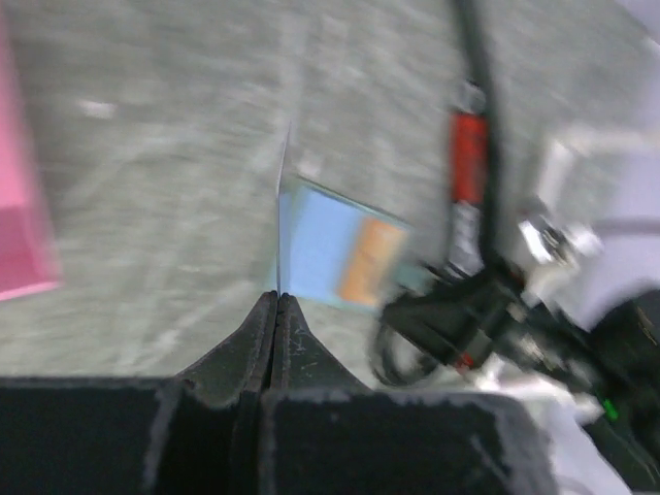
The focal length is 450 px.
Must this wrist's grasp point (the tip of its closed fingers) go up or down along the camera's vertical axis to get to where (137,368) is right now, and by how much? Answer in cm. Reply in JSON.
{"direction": "down", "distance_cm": 7.9}

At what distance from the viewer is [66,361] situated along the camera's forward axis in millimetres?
313

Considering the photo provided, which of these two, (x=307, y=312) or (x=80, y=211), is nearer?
(x=80, y=211)

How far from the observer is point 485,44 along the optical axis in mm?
497

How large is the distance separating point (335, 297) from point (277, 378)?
368mm

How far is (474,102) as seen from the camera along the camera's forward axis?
505mm

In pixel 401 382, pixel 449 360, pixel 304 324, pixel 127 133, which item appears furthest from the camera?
pixel 401 382

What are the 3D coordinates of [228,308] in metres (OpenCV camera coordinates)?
(-0.089, 0.054, 0.384)

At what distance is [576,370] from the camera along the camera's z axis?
0.392 metres

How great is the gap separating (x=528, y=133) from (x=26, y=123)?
550 mm

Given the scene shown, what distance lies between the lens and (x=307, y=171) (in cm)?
40.0

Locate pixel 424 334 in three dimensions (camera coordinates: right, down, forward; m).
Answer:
(0.089, 0.083, 0.430)

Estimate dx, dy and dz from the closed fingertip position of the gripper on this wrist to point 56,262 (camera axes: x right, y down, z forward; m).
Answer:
(-0.173, -0.008, 0.145)

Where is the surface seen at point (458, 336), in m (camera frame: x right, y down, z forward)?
(0.115, 0.081, 0.411)

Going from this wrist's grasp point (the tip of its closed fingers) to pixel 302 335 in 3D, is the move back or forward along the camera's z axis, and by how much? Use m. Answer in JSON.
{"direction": "back", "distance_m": 0.045}

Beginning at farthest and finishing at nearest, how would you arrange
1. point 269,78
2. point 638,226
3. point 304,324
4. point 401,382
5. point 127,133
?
point 638,226 > point 401,382 > point 269,78 > point 127,133 > point 304,324

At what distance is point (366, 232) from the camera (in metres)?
0.446

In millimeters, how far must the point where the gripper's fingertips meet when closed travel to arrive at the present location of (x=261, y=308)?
24

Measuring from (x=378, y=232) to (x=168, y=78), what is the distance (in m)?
0.243

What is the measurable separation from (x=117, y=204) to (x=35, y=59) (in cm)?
10.2

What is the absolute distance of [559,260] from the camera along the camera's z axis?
37.0cm

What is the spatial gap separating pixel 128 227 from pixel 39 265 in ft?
0.208

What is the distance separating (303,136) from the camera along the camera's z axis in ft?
1.276

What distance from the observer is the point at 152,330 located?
0.347 metres

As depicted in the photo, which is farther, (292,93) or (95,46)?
(292,93)

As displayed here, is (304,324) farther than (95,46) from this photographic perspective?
No

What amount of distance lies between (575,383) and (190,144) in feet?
1.238
